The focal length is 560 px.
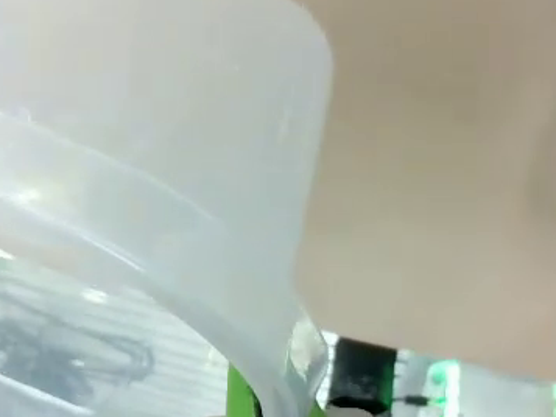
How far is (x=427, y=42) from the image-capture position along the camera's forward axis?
0.319 metres

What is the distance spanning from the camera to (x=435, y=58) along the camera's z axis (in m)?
0.323

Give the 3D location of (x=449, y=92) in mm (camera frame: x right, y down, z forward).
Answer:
(105, -72, 333)

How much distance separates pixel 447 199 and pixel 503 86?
0.295ft

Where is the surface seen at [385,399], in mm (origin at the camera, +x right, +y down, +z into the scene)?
(125, 216, 614)

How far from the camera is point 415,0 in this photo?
306 millimetres

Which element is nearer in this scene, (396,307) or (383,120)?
(383,120)

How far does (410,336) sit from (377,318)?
0.113ft

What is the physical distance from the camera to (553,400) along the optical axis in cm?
58.2

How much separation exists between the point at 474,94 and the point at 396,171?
0.246 ft

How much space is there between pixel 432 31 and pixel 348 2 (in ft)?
0.170

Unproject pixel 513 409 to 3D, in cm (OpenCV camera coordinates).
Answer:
(25.6, 21.2, 54.7)

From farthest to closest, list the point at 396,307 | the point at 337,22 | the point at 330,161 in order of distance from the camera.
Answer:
the point at 396,307 → the point at 330,161 → the point at 337,22

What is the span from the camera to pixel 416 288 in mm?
424

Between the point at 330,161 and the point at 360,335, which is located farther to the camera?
the point at 360,335

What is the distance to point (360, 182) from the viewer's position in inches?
15.02

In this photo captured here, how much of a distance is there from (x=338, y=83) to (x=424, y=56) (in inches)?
2.18

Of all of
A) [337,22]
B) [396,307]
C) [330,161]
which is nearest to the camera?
[337,22]

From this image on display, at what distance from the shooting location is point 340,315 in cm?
45.6

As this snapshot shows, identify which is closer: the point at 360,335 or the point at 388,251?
the point at 388,251

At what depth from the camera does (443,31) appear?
31.3 cm

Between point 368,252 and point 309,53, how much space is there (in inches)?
6.29

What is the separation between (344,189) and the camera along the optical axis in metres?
0.387
